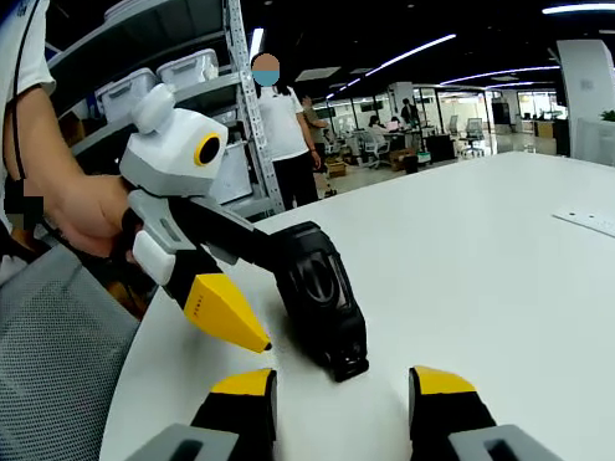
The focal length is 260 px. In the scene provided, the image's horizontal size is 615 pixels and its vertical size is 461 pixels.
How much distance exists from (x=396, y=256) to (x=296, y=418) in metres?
0.201

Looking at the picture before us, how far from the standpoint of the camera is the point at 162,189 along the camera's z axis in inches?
6.46

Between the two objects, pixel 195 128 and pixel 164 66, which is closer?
pixel 195 128

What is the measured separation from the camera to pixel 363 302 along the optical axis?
21.8 cm

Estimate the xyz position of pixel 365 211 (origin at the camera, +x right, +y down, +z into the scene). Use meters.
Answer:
(0.102, -0.033, 0.454)

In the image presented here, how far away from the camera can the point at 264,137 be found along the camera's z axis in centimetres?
98.2

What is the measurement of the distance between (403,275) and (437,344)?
0.097m

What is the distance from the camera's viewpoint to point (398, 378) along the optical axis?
0.444 ft

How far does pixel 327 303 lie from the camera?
15.0 centimetres

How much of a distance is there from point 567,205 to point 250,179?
1218 mm

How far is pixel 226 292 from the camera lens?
0.127 meters

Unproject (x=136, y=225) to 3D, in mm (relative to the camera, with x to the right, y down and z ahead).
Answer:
(-114, -5, 146)

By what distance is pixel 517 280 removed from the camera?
0.172m

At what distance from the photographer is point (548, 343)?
0.341 ft

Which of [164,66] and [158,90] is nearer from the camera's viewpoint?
[158,90]

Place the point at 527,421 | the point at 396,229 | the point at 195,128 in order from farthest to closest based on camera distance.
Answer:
the point at 396,229 > the point at 195,128 > the point at 527,421

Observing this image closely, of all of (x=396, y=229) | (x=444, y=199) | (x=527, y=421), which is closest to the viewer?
(x=527, y=421)

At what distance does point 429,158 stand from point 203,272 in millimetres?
4465

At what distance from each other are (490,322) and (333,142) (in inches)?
229.62

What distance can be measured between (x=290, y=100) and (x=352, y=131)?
4627 mm

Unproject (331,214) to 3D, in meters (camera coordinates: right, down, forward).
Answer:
(0.044, -0.030, 0.488)

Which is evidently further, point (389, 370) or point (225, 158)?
point (225, 158)

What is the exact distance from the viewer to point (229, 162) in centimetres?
114.8
